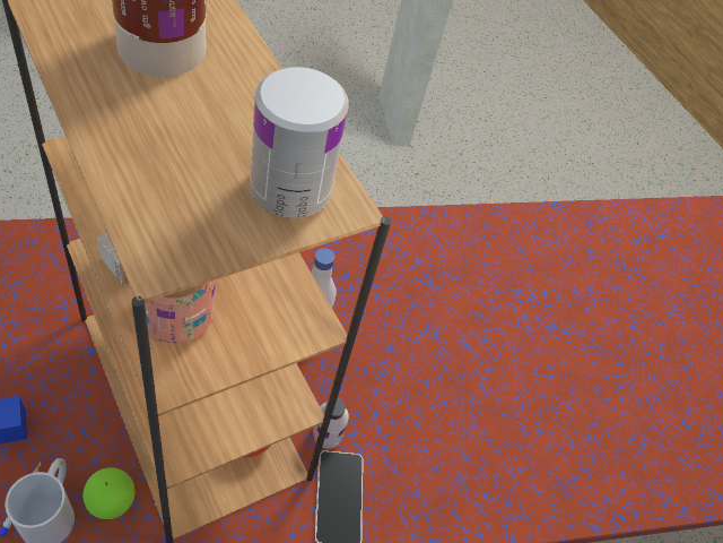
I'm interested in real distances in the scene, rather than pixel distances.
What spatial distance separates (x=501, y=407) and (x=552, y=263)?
14.04 inches

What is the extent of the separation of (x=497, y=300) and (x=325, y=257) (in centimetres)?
43.7

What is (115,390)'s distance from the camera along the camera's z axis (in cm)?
119.8

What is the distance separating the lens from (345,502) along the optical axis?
3.780ft

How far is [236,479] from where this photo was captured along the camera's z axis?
114.8 centimetres

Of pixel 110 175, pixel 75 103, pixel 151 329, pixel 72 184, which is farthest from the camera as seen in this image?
pixel 72 184

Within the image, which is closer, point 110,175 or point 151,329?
point 110,175

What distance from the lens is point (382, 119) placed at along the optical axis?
107.93 inches

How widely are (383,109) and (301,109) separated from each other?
222.8 cm

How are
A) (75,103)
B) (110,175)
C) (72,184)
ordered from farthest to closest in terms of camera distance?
(72,184)
(75,103)
(110,175)

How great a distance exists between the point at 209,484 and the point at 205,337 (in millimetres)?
415

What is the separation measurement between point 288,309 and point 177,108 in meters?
0.257

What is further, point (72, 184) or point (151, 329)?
point (72, 184)

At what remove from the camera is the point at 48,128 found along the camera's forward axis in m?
2.456

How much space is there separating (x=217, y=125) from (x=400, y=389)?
703mm

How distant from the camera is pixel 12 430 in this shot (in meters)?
1.100

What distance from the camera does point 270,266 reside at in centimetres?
88.0

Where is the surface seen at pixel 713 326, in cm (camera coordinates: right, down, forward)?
(67.7, 10.6, 148.8)

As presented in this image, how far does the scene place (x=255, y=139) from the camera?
0.607m

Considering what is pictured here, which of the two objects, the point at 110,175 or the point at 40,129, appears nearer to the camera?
the point at 110,175

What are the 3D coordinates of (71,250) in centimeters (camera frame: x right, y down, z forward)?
(-42.5, -3.1, 109.4)

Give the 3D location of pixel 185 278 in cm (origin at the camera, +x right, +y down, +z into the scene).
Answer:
(-14.1, 0.6, 60.4)

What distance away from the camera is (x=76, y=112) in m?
0.691
